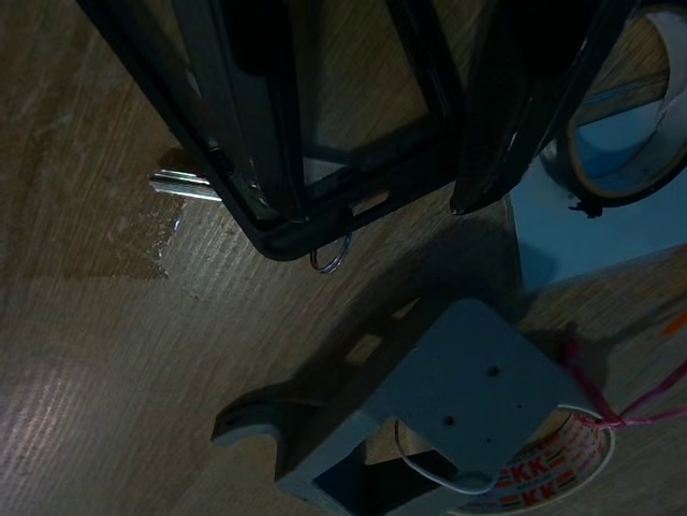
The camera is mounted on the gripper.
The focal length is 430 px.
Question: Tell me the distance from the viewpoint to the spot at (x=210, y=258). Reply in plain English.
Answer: I'd say 13.1 cm.

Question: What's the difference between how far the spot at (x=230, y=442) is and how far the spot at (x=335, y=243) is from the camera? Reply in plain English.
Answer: Just about 3.5 cm.

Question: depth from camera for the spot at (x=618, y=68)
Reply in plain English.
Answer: Roughly 10.9 cm.

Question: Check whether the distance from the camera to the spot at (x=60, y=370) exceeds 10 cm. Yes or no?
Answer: yes

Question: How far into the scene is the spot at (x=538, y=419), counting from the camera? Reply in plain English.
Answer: The spot at (x=538, y=419) sits about 12.4 cm away.

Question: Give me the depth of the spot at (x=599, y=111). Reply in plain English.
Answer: Close to 11.5 cm.

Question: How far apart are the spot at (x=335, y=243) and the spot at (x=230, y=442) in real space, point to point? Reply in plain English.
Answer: The distance is about 9.4 cm.

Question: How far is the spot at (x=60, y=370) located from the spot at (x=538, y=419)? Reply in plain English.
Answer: roughly 16.2 cm

